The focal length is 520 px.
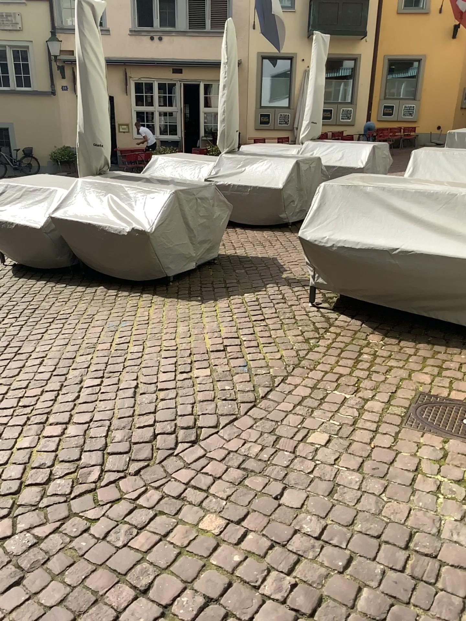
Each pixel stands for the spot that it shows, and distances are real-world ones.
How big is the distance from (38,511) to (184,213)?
3243 mm

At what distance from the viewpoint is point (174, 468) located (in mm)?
2316

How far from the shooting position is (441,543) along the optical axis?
5.93 feet

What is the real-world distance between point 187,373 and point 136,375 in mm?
310

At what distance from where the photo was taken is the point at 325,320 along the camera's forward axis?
3775mm

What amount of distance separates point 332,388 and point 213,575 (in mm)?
1366

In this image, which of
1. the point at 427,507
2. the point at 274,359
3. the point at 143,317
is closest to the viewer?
the point at 427,507

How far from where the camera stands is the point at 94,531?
1.98 m

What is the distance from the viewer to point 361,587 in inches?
66.0

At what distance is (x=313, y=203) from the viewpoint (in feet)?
12.3

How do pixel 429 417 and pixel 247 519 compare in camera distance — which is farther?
pixel 429 417

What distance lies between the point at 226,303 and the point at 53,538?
2.53 m

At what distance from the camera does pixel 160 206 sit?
470cm

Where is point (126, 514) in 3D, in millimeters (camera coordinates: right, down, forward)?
(-421, 838, 2055)

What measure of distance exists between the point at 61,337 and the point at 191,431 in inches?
66.0

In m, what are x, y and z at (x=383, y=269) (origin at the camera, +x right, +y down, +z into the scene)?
(0.99, -0.23, 3.39)

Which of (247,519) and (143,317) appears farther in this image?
(143,317)

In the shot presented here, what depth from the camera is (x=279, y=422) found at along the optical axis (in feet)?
8.54

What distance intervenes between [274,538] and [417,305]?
6.96 ft

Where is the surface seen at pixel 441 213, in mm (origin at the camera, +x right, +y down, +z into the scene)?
(1365, -588, 3365)

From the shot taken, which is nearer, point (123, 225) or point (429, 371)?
point (429, 371)

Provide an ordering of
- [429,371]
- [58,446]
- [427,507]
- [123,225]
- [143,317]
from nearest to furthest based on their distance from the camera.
[427,507] → [58,446] → [429,371] → [143,317] → [123,225]

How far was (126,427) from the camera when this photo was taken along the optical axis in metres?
2.63
